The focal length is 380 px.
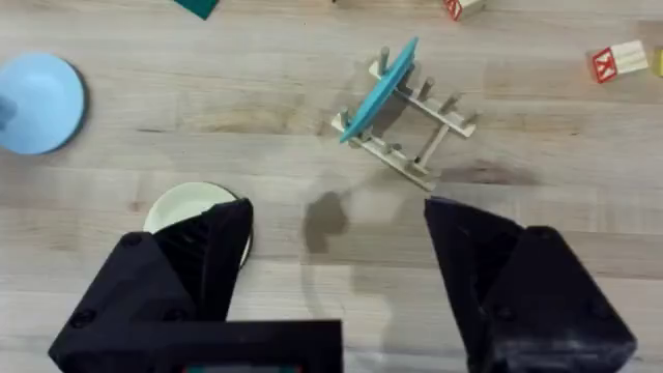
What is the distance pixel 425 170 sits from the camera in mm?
387

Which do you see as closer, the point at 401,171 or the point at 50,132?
the point at 401,171

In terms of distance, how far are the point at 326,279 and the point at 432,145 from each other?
7.04 inches

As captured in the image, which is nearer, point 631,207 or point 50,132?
point 631,207

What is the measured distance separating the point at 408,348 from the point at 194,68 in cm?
38.0

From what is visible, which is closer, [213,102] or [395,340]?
[395,340]

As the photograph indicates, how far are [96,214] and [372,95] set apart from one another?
0.330m

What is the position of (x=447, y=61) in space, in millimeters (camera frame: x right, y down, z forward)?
(120, -129, 410)

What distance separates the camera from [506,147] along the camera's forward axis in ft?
1.312

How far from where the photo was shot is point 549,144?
39.8 centimetres

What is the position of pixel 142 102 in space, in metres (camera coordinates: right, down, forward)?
(-0.216, -0.089, 0.423)

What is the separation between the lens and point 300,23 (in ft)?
1.382

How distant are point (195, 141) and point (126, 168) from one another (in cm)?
8.2

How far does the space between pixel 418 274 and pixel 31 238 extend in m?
0.423

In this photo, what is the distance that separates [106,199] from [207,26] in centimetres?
22.3

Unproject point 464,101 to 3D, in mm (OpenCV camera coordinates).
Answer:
(138, -86, 406)

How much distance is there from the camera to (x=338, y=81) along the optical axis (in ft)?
1.359

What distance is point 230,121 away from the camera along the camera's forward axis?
0.417 meters

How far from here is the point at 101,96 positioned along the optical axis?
42.6cm

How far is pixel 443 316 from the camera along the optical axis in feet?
1.279

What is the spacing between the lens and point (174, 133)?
0.419 m
